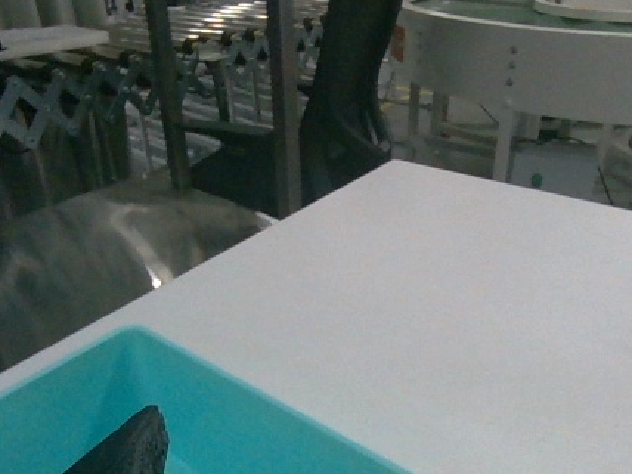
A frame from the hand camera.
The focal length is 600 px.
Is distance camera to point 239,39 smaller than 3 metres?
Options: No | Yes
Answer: Yes
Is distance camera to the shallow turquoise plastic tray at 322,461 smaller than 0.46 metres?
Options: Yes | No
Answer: Yes
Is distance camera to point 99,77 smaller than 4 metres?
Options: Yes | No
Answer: Yes
